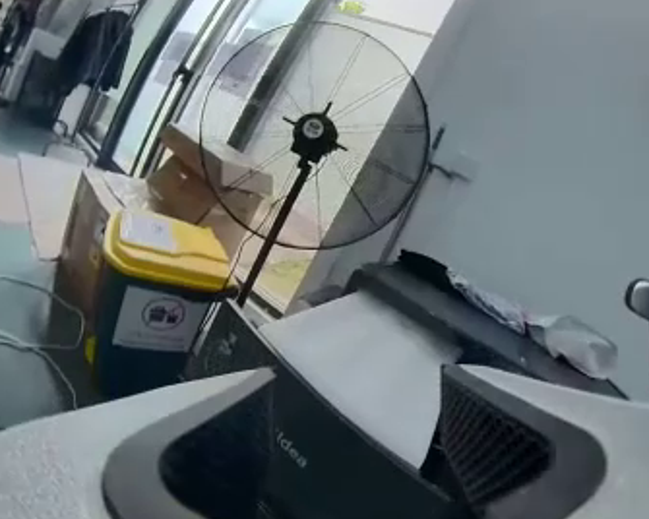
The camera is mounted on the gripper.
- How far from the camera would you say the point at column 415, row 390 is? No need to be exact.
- 0.28 m
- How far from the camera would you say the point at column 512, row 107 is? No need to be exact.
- 0.91 m
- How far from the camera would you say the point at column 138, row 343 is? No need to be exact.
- 0.83 m
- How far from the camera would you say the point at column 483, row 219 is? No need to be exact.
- 1.00 m
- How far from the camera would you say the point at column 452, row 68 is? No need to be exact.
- 1.00 m
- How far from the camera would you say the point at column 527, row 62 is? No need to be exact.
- 0.86 m
